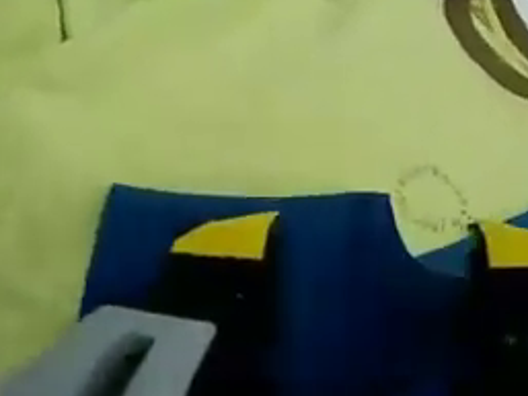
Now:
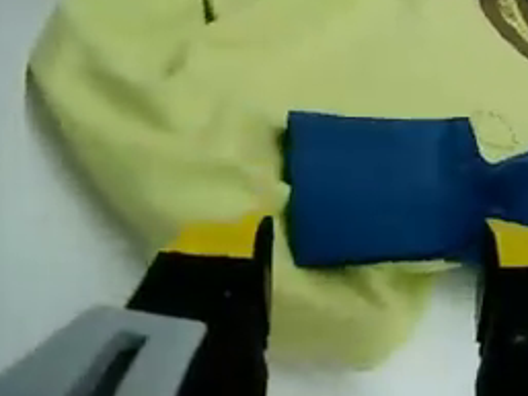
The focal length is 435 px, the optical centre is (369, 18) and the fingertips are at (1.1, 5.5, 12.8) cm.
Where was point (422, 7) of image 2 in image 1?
[361, 14]
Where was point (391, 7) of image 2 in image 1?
[317, 15]
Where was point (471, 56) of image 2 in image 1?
[420, 83]
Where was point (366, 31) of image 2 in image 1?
[272, 52]
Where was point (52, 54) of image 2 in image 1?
out of view
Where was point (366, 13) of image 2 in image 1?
[278, 25]
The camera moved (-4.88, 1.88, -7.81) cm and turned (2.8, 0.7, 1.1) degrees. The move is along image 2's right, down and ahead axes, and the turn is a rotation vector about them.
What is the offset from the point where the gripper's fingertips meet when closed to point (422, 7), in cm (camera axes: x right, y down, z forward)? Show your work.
Same point in image 1: (361, 14)
Lens distortion: small
Corrected for the turn = (361, 14) rotated by (-2.8, -0.7, -1.1) degrees = (356, 35)
Parallax in x = 356 - 422 = -66 px
Pixels from centre = 356 - 369 = -13 px
Depth = (focal length * move right - pixels from centre * move ahead) / parallax = (435 * (-4.88) - (-13) * (-7.81)) / (-66) = (-2122.8 - 101.53) / (-66) = -2224.33 / (-66) = 33.7 cm
Right of the camera = (x - centre x) * depth / focal length = (422 - 369) * 33.7 / 435 = 4.1 cm
Down from the camera = (y - centre y) * depth / focal length = (7 - 18) * 33.7 / 435 = -0.9 cm
Offset = (right, down, depth) - fingertips = (4.1, -0.9, 33.7) - (1.1, 5.5, 12.8) = (3.0, -6.4, 20.9) cm
Between the fingers? no
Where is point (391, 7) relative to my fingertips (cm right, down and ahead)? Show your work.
Same point in image 1: (317, 15)
Lens distortion: small
Corrected for the turn = (317, 15) rotated by (-2.8, -0.7, -1.1) degrees = (312, 37)
Parallax in x = 312 - 391 = -79 px
Pixels from centre = 312 - 369 = -57 px
Depth = (focal length * move right - pixels from centre * move ahead) / parallax = (435 * (-4.88) - (-57) * (-7.81)) / (-79) = (-2122.8 - 445.17) / (-79) = -2567.97 / (-79) = 32.5 cm
Right of the camera = (x - centre x) * depth / focal length = (391 - 369) * 32.5 / 435 = 1.6 cm
Down from the camera = (y - centre y) * depth / focal length = (7 - 18) * 32.5 / 435 = -0.8 cm
Offset = (right, down, depth) - fingertips = (1.6, -0.8, 32.5) - (1.1, 5.5, 12.8) = (0.5, -6.3, 19.7) cm
Between the fingers? no
